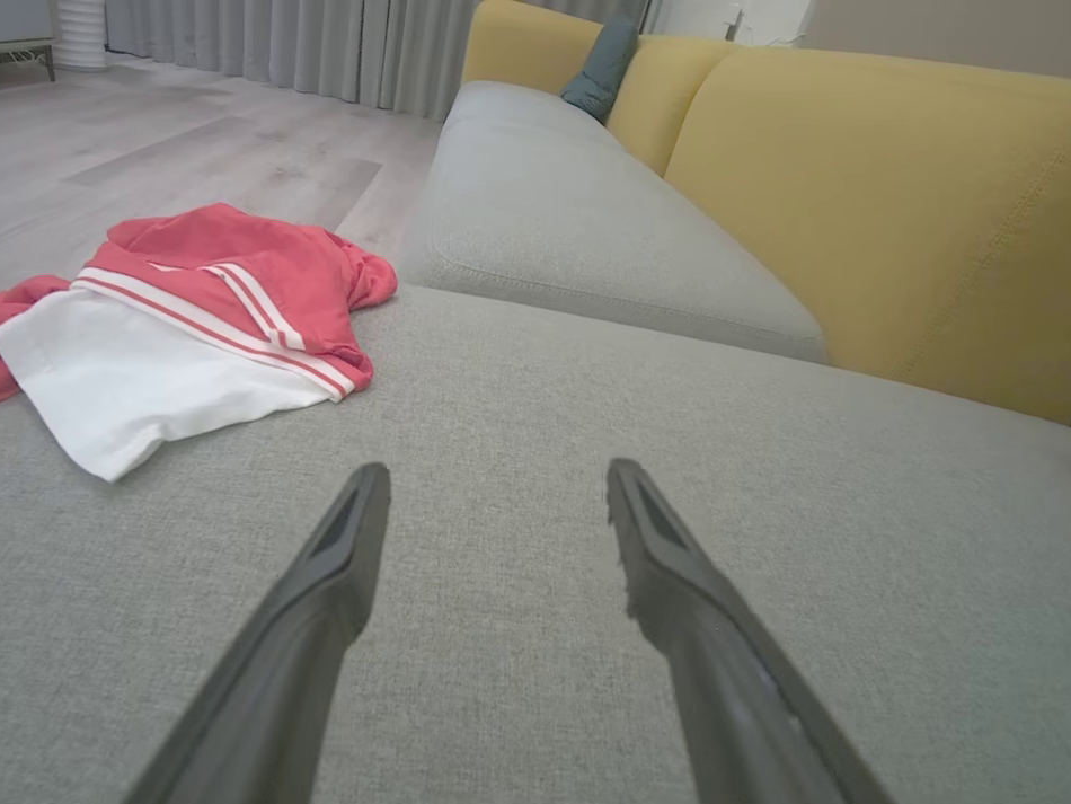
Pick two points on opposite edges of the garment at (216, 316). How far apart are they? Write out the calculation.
Actual span ≈ 25.3 cm
Edges: (21, 386), (381, 258)
Span in pixels = √((381 - 21)² + (386 - 258)²) = 382 px
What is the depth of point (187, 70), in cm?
312.8
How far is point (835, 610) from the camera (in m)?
0.250
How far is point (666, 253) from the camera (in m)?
0.727
